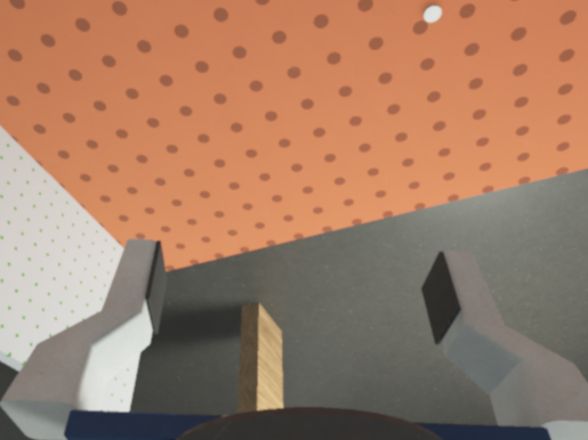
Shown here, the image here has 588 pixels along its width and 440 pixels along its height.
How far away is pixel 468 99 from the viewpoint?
619 mm

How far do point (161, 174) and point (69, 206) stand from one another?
0.501 feet

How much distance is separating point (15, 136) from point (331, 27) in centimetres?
43.5

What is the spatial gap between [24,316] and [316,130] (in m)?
0.435

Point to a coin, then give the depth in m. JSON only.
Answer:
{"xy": [432, 13], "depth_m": 0.529}

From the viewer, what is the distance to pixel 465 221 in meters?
1.742

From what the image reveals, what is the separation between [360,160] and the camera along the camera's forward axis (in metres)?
0.687

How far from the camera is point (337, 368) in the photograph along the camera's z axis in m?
2.614

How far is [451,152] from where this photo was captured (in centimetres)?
68.3

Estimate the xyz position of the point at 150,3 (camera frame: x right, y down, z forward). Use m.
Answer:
(-0.152, -0.230, 0.506)

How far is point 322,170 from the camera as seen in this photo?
69.9cm

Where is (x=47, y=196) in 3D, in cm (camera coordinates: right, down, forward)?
(-34.9, -3.4, 67.0)

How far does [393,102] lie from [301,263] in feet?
4.352

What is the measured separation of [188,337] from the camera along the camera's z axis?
2.333 metres

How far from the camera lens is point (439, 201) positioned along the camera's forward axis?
0.757 metres
